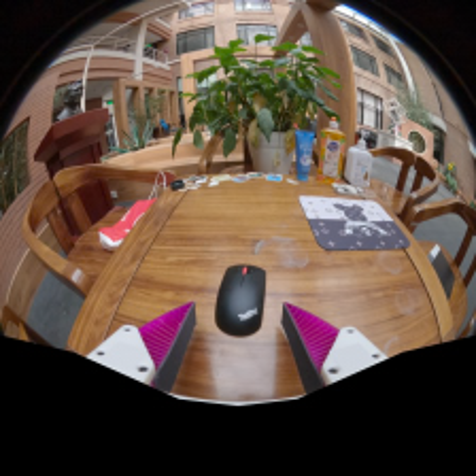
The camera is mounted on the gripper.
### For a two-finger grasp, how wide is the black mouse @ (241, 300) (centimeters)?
5.4

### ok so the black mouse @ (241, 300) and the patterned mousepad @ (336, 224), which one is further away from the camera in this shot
patterned mousepad

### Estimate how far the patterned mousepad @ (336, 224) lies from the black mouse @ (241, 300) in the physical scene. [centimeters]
27.1

